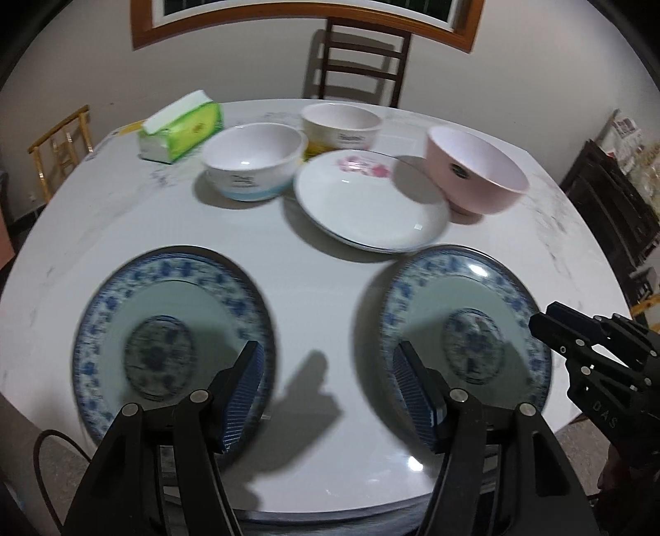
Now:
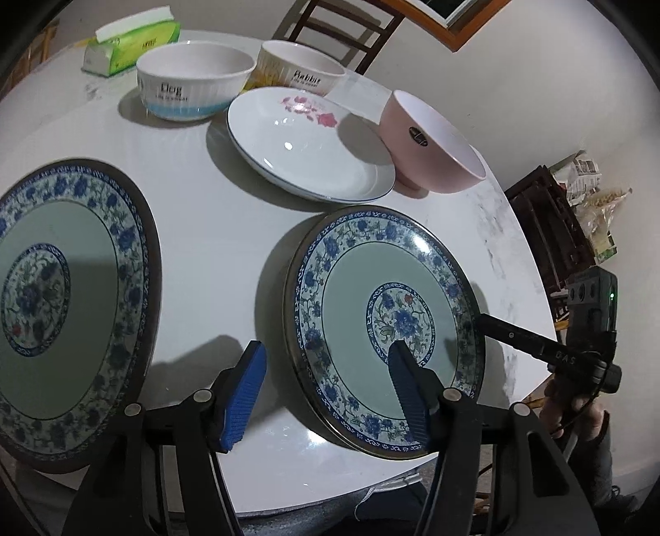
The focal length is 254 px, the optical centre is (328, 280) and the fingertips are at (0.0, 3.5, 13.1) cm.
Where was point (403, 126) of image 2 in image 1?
[445, 164]
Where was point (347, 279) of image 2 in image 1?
[421, 313]
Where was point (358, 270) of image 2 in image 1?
[430, 304]
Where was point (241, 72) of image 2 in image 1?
[297, 151]
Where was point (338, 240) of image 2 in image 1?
[409, 283]
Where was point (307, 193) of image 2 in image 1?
[378, 249]
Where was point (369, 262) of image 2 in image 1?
[439, 295]
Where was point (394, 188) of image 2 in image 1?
[451, 220]
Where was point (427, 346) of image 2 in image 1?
[497, 359]
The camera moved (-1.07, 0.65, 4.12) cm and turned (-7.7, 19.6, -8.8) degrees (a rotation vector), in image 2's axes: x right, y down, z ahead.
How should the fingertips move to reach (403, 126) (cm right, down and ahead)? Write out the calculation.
Same point in image 1: (445, 164)
Lens distortion: too large to triangulate
Depth ≈ 21.3 cm
Right of the camera ≈ 7.5 cm
Down from the camera ≈ -15.4 cm
From the fingertips = (right, down, depth) - fingertips = (7.5, -15.4, 21.3) - (0.0, 3.5, 13.1) = (7.5, -18.9, 8.2) cm
Would the fingertips close on that exact spot? no
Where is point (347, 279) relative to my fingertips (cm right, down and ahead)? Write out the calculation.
Same point in image 1: (421, 313)
Lens distortion: too large to triangulate
Depth ≈ 18.0 cm
Right of the camera = (x - centre x) · depth / focal length = (347 - 328) · 18.0 / 254 = 1.3 cm
Down from the camera = (y - centre y) · depth / focal length = (279 - 280) · 18.0 / 254 = -0.1 cm
From the fingertips = (right, down, depth) - fingertips = (1.3, -0.1, 18.0) - (0.0, 3.5, 13.1) = (1.3, -3.6, 4.9) cm
Would the fingertips close on that exact spot? no
